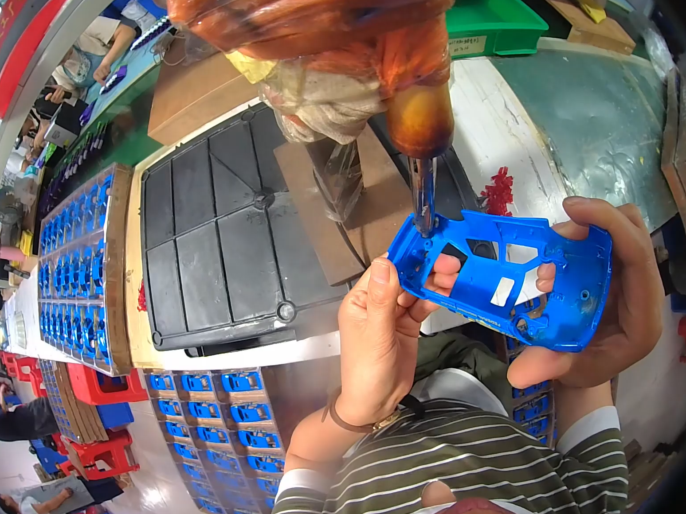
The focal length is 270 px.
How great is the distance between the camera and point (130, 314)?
1.363 feet

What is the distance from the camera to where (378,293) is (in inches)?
6.16

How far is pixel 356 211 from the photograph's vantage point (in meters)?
0.24

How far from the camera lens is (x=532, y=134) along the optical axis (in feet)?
1.00

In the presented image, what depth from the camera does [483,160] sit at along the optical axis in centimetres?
31.7

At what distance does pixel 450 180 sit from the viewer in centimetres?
24.3

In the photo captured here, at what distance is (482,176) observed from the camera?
1.038 feet

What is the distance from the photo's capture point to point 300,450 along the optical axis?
0.28 meters
